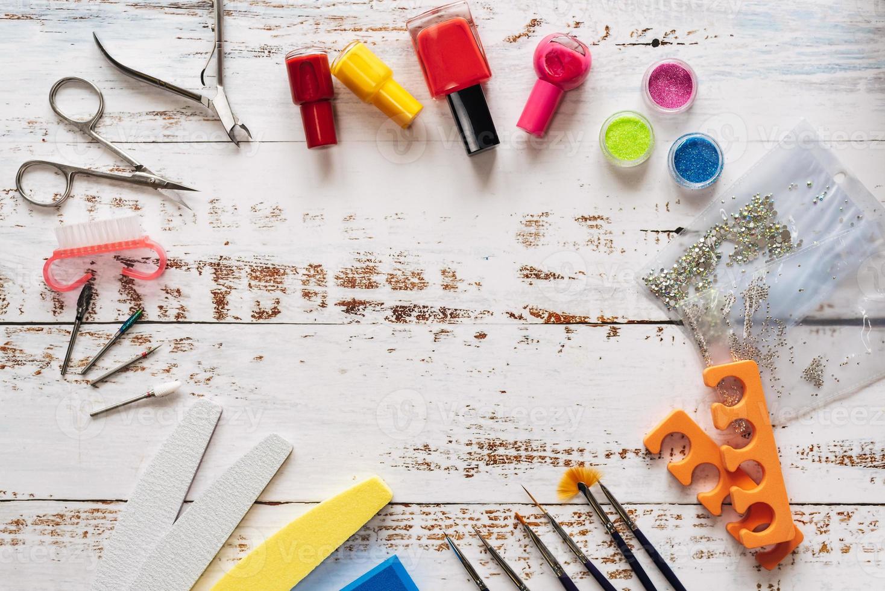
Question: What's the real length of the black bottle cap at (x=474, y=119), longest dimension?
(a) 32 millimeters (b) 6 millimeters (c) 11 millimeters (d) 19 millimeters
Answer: a

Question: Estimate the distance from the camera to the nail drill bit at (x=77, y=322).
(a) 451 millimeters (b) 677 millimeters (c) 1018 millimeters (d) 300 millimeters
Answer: a

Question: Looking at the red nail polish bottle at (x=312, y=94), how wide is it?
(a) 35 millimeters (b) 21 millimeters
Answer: b

